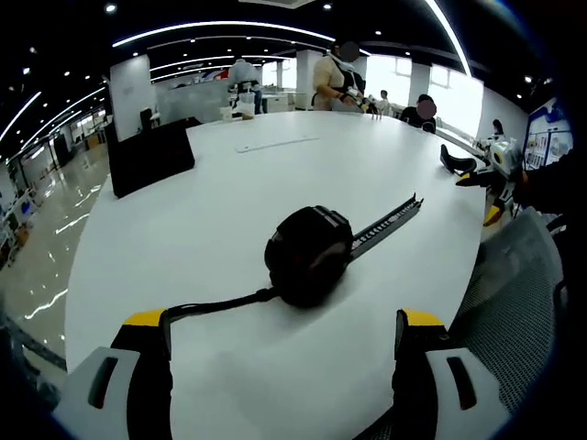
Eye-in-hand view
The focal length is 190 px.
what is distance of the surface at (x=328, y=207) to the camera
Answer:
32.0 centimetres
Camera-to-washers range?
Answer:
not in this picture
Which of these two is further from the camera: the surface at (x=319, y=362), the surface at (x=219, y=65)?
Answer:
the surface at (x=219, y=65)
